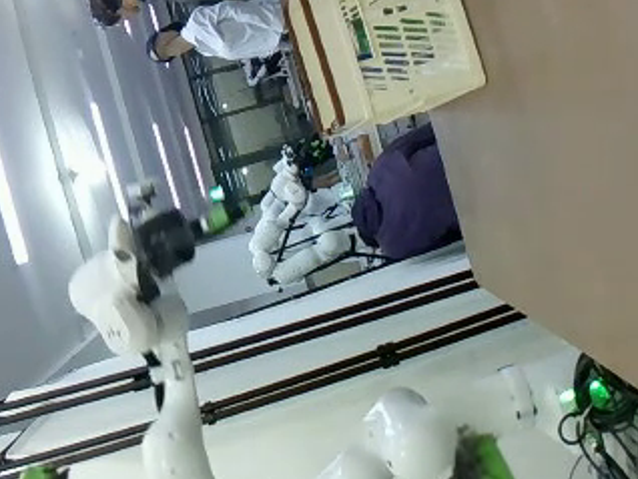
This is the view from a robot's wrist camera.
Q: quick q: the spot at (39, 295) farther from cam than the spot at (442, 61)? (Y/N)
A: Y
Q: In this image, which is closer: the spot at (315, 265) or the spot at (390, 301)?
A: spot at (390, 301)
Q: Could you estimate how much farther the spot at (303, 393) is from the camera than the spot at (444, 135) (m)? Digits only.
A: 0.62
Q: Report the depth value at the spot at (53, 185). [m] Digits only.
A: 3.99
